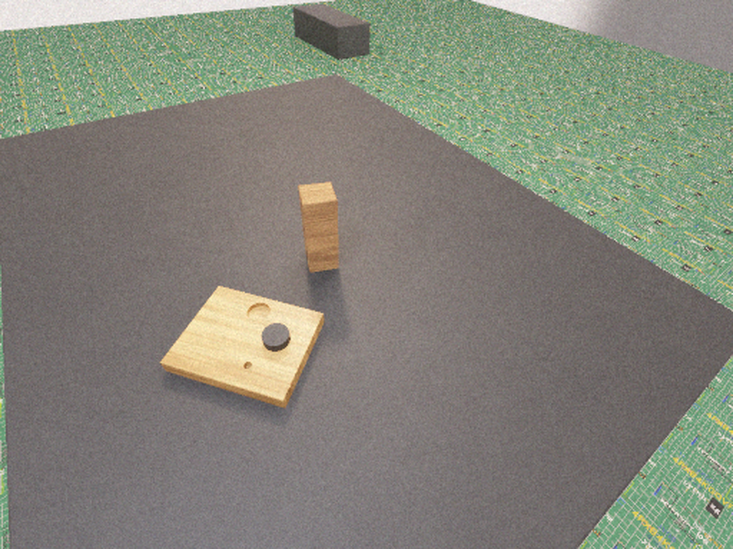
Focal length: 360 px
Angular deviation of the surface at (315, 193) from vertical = 90°
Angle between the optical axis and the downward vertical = 43°
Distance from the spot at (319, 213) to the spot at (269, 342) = 11.2 centimeters
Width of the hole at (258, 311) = 1.9 centimeters
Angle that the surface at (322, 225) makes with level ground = 90°
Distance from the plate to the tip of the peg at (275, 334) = 0.8 centimeters
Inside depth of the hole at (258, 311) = 0.5 centimeters
